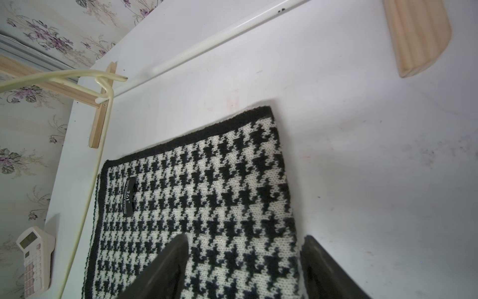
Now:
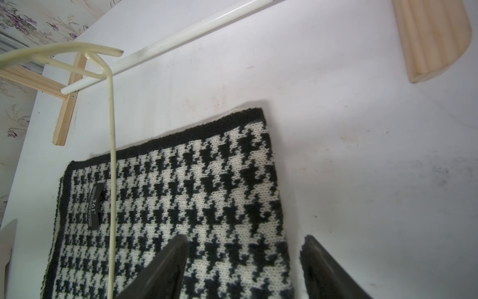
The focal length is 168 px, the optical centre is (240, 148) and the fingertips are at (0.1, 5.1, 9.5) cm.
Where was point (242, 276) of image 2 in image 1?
[256, 247]
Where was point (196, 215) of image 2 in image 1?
[216, 199]
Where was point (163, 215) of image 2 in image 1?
[188, 200]
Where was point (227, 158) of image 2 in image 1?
[241, 149]
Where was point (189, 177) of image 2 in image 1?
[209, 167]
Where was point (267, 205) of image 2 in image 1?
[276, 187]
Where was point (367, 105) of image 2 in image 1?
[362, 99]
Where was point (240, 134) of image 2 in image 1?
[252, 128]
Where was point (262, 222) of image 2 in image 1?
[272, 201]
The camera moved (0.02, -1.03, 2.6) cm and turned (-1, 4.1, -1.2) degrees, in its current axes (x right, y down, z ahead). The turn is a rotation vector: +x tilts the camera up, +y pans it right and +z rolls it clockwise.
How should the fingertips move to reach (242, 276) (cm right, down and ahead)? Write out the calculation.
Match in image 1: (256, 247)
Lens distortion: small
Corrected for the turn = (256, 247) rotated by (1, -4.1, 1.2) degrees = (242, 243)
Parallax in y = 243 − 276 = -33 px
Pixels from centre = 243 − 148 = 95 px
Depth = (focal length × move down − pixels from centre × move ahead) ÷ parallax = (168 × (-1.03) − 95 × 2.6) ÷ (-33) = (-173.04 − 247) ÷ (-33) = -420.04 ÷ (-33) = 12.7 cm
Right of the camera ≈ 0.1 cm
Down from the camera ≈ 9.0 cm
From the fingertips = (right, down, depth) − fingertips = (0.1, 9.0, 12.7) − (0.1, 5.1, 9.5) = (0.0, 3.9, 3.2) cm
If I closed now, would that point be between the fingertips? no
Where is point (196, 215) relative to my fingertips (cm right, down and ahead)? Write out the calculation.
Match in image 1: (216, 199)
Lens distortion: small
Corrected for the turn = (216, 199) rotated by (1, -4.1, 1.2) degrees = (203, 196)
Parallax in y = 196 − 215 = -19 px
Pixels from centre = 196 − 148 = 48 px
Depth = (focal length × move down − pixels from centre × move ahead) ÷ parallax = (168 × (-1.03) − 48 × 2.6) ÷ (-19) = (-173.04 − 124.8) ÷ (-19) = -297.84 ÷ (-19) = 15.7 cm
Right of the camera ≈ -4.1 cm
Down from the camera ≈ 5.8 cm
From the fingertips = (right, down, depth) − fingertips = (-4.1, 5.8, 15.7) − (0.1, 5.1, 9.5) = (-4.2, 0.7, 6.2) cm
If I closed now, would that point be between the fingertips? no
